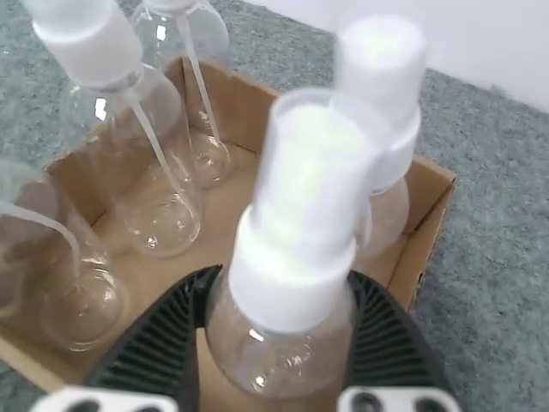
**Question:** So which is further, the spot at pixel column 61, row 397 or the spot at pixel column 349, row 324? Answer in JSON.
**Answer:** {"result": "spot at pixel column 349, row 324"}

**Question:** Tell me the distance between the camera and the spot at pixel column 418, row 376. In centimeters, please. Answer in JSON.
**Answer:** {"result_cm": 8.1}

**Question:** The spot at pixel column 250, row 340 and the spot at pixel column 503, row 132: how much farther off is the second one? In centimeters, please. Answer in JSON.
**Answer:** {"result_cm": 18.0}

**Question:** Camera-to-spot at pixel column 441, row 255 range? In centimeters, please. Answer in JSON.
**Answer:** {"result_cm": 21.8}

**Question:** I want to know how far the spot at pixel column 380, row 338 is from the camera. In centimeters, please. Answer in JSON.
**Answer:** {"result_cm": 9.4}

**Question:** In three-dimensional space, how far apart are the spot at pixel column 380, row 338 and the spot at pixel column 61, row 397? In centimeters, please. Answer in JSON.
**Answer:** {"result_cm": 6.7}

